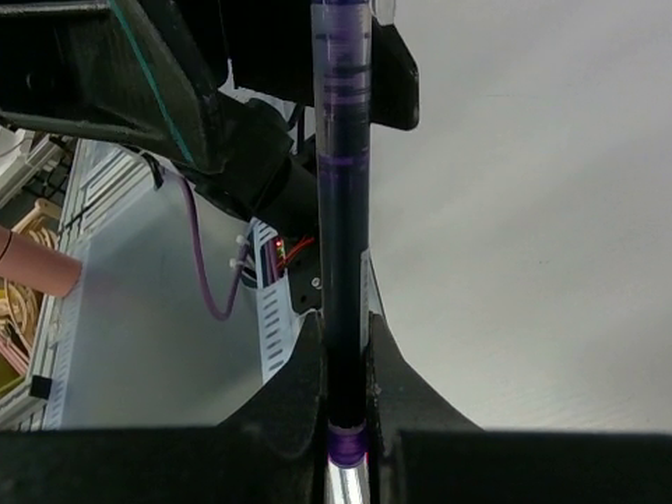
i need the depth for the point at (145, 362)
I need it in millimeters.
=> 618
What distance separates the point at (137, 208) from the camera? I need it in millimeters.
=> 811
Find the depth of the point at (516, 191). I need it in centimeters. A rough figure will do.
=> 40
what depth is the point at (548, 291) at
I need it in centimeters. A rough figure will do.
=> 35
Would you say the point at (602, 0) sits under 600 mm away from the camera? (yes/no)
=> yes
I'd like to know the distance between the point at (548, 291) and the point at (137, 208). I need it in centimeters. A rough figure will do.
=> 64
